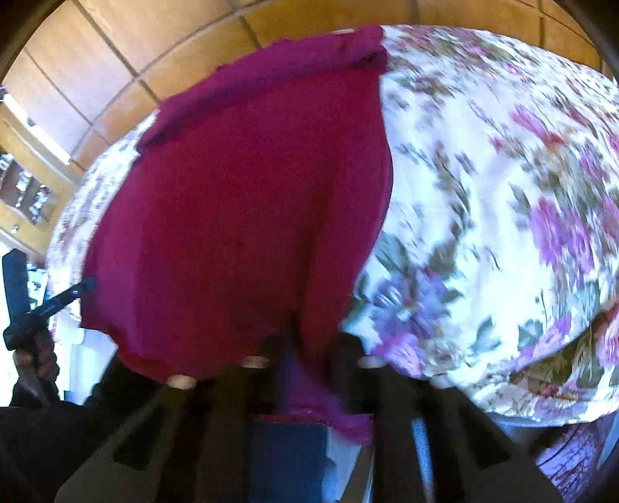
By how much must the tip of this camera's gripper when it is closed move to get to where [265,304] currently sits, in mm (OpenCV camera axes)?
(-25, -11, 4)

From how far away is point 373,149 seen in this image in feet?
0.462

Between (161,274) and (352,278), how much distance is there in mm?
154

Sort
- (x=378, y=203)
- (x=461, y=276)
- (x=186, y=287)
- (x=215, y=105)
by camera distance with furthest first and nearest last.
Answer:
(x=215, y=105), (x=186, y=287), (x=378, y=203), (x=461, y=276)

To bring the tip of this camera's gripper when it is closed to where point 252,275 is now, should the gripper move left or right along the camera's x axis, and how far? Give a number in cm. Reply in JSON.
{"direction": "left", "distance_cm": 3.5}

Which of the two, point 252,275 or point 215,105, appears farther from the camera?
point 215,105

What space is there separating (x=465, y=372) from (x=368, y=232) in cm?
9.2

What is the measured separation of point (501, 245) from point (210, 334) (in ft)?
0.588

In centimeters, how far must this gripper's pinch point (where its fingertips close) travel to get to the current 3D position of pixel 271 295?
2.8

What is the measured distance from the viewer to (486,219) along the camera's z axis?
0.102 meters

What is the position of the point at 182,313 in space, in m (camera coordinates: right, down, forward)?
(-0.090, 0.039, 0.151)

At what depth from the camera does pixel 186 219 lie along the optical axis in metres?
0.183

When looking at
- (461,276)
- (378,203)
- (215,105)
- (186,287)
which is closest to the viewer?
(461,276)

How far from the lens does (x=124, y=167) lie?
37.4cm

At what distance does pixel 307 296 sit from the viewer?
0.122 m

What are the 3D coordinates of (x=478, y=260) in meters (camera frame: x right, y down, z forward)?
(0.086, 0.001, 0.098)

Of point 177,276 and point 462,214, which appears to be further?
point 177,276

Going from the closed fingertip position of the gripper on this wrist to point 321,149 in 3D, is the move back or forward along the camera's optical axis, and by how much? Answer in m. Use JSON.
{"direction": "forward", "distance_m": 0.031}

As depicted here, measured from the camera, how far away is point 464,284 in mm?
99

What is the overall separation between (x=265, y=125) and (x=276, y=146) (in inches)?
1.56

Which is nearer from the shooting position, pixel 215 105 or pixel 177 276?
pixel 177 276

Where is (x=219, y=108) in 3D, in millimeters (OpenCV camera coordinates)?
(-115, -196, 249)

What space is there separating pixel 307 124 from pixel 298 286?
0.136 metres

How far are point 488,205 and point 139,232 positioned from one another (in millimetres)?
300

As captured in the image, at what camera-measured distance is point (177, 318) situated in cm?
15.1

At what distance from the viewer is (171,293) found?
160mm

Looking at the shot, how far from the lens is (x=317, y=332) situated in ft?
0.372
